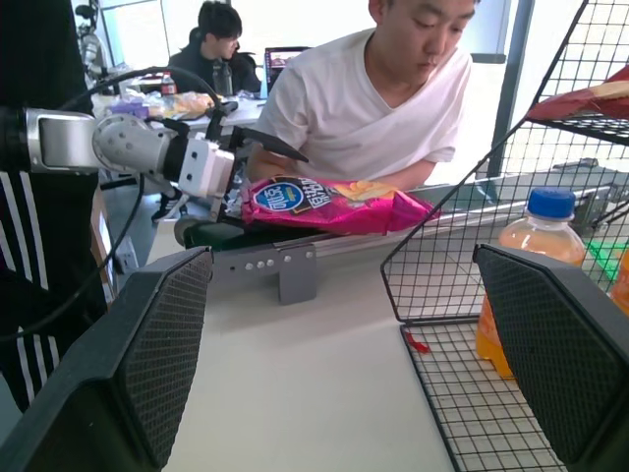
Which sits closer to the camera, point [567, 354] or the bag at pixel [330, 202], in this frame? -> Pretty sure it's point [567, 354].
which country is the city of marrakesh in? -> Marrakesh is in Morocco.
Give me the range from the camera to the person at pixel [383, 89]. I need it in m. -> The person at pixel [383, 89] sits about 0.792 metres away.
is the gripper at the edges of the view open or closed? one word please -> open
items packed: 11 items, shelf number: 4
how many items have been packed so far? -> 11 items have been packed so far.
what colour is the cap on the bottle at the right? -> The bottle cap is blue.
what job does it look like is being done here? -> It looks like a robot arm is handling a snack bag near a wire basket or rack.
